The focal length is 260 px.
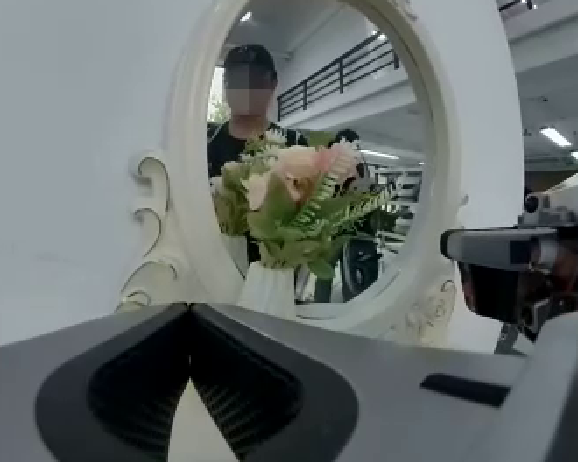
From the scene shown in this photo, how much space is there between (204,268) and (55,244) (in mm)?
204

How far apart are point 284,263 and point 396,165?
0.34m

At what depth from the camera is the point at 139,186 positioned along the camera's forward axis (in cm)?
28.3

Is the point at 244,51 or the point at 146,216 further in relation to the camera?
the point at 244,51

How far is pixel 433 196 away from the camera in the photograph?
0.53m

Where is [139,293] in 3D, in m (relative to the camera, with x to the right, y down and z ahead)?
(-0.180, 0.086, 0.298)

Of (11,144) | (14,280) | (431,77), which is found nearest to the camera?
(11,144)

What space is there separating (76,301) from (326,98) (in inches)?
19.70

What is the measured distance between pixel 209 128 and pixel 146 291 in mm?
225

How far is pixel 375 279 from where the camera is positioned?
0.52 metres

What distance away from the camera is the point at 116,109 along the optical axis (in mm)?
257

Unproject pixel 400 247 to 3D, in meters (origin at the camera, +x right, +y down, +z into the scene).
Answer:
(0.216, 0.036, 0.541)

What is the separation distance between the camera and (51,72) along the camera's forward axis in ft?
0.68

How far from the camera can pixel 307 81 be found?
0.40 m

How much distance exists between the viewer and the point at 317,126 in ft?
1.39

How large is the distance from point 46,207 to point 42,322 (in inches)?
6.85

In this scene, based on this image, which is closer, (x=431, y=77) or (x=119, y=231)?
(x=119, y=231)

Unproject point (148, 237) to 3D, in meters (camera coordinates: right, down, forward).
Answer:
(-0.169, 0.013, 0.294)

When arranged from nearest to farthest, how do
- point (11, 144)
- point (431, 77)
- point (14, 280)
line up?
point (11, 144), point (14, 280), point (431, 77)

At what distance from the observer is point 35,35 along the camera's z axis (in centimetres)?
18.1

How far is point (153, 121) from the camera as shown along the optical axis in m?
0.28

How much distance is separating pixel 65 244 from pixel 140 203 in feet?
0.40
